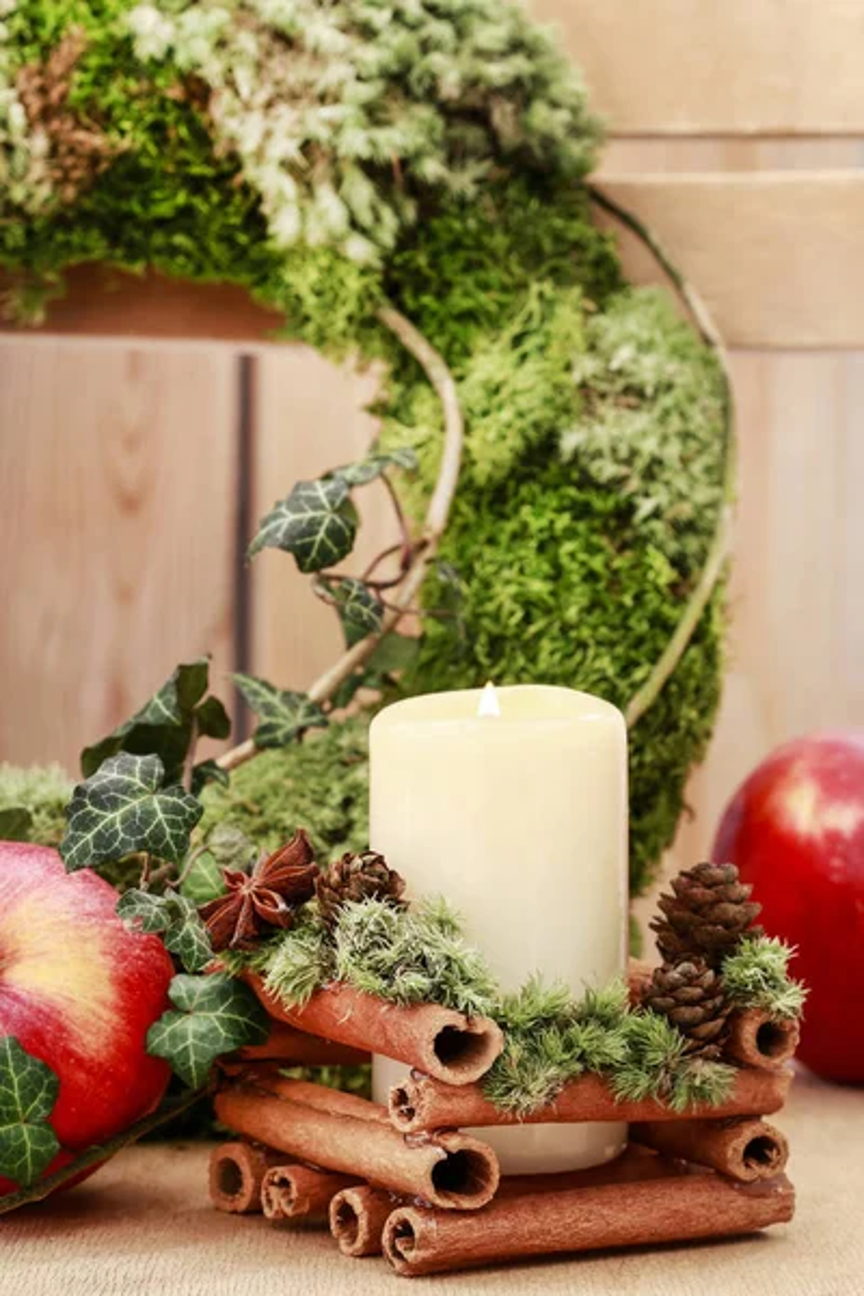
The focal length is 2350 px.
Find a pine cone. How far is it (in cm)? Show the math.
Position in the image: (705, 914)
Edge pixels: (662, 953), (739, 882)
Span in the image = sqrt((739 - 662)^2 + (953 - 882)^2) = 105 px
Physical span: about 2.4 cm
Distance = focal length * physical span / span in the image = 2350 * 2.4 / 105 = 53.7 cm
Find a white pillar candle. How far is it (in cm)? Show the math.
Position in the image: (513, 854)
Edge pixels: (478, 690), (573, 1165)
Span in the image = sqrt((573 - 478)^2 + (1165 - 690)^2) = 484 px
Physical span: about 11.1 cm
Distance = focal length * physical span / span in the image = 2350 * 11.1 / 484 = 53.9 cm
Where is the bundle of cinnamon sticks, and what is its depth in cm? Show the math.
Position in the image: (456, 1171)
Edge pixels: (219, 1115), (785, 1163)
Span in the image = sqrt((785 - 219)^2 + (1163 - 1115)^2) = 568 px
Physical span: about 12.8 cm
Distance = focal length * physical span / span in the image = 2350 * 12.8 / 568 = 53.0 cm
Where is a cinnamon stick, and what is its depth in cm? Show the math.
Position in the image: (582, 1221)
Edge pixels: (383, 1243), (793, 1195)
Span in the image = sqrt((793 - 383)^2 + (1243 - 1195)^2) = 413 px
Physical span: about 9.2 cm
Distance = focal length * physical span / span in the image = 2350 * 9.2 / 413 = 52.3 cm
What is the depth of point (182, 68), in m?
0.720
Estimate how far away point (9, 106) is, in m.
0.712
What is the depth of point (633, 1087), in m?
0.519
